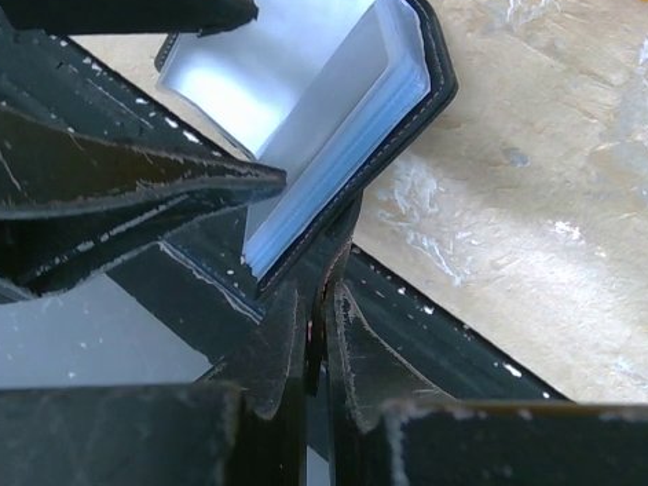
Judging by eye, the spot at pixel x=500, y=291 is 0.220 m from the camera.
Relative to the camera, the spot at pixel x=117, y=192 sits at a depth of 0.113 m.
Comparing the spot at pixel x=416, y=262 with the spot at pixel x=344, y=168, the nearer to the camera is the spot at pixel x=344, y=168.
From the viewpoint of this photo, the spot at pixel x=134, y=303 is 0.317 m away.
A string stretched from the spot at pixel x=500, y=291 to the spot at pixel x=416, y=262 would measure 0.036 m.
A string stretched from the spot at pixel x=344, y=168 to the spot at pixel x=134, y=303 would measure 0.203 m.
